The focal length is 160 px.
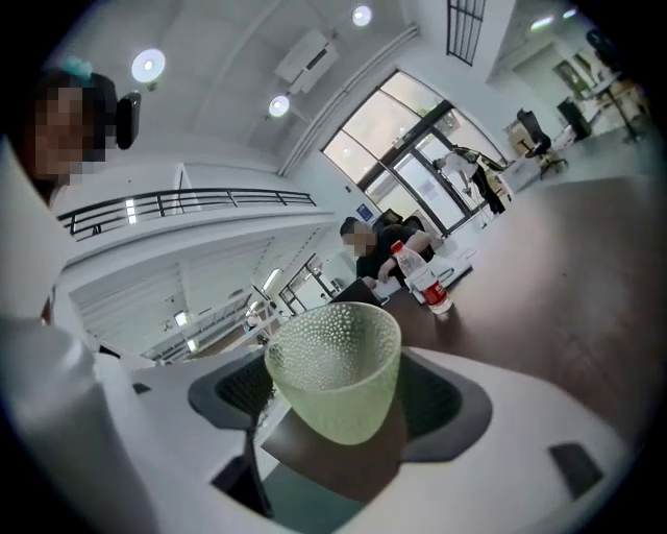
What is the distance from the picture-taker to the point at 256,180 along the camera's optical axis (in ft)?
11.20

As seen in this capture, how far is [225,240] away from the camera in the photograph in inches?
72.76

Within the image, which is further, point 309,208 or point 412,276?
point 309,208

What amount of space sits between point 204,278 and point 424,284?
10.881ft

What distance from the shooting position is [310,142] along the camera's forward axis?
3661 millimetres

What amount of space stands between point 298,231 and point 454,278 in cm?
316.2

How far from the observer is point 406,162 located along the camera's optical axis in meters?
3.26

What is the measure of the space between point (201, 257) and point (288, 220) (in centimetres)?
159.9

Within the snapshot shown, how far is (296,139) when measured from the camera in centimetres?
370.0

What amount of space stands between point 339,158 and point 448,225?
135.91 inches

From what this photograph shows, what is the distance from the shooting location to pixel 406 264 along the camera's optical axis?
1.243ft

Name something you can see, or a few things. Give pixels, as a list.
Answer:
- pale green dimpled translucent cup (337, 370)

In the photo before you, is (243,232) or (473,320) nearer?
(473,320)

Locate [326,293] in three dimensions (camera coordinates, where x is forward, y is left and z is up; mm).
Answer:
(5395, 300, -800)

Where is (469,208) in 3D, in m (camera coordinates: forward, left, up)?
(2.910, -3.167, 1.477)

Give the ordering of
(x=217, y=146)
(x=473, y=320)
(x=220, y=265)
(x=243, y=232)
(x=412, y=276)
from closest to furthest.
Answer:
(x=473, y=320)
(x=412, y=276)
(x=243, y=232)
(x=220, y=265)
(x=217, y=146)

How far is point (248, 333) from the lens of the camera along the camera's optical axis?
1.51 m

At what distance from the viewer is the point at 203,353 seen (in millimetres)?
4027
